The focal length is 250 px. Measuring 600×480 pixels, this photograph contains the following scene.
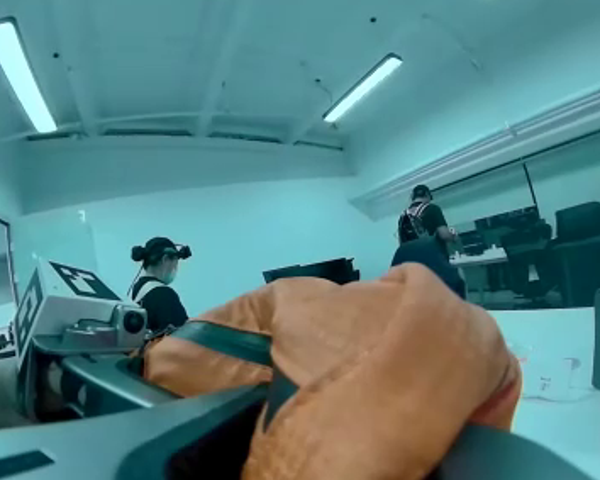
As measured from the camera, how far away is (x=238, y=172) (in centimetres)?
342.8

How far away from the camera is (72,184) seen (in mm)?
2381

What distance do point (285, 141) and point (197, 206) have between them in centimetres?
185.2

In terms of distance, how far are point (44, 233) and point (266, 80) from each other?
3129 millimetres

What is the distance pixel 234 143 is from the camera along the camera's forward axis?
3562 millimetres

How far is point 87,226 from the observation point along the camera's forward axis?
235.8cm

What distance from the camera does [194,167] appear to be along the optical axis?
3162mm

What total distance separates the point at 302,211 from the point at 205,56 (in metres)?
2.298

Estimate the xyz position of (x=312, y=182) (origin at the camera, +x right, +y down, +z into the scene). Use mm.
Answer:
(202, -900, 3959)

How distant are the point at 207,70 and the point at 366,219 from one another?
3187mm

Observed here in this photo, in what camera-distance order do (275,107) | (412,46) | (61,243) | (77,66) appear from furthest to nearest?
1. (275,107)
2. (412,46)
3. (61,243)
4. (77,66)

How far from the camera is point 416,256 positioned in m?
1.552

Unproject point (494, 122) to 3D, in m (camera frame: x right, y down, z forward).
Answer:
(2.327, -1.414, 2.562)

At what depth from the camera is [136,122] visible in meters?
2.899

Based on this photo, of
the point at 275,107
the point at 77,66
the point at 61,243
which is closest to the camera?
the point at 77,66

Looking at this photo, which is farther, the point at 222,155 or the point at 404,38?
the point at 222,155

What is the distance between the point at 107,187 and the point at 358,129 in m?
3.897

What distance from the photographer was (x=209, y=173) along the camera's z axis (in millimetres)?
3228

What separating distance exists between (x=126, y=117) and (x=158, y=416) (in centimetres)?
296.2

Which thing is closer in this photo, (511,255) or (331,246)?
(511,255)

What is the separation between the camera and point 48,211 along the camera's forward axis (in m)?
2.173

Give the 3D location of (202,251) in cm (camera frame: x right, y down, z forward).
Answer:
(-114.7, 13.5, 287.9)

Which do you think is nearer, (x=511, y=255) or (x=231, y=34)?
(x=231, y=34)
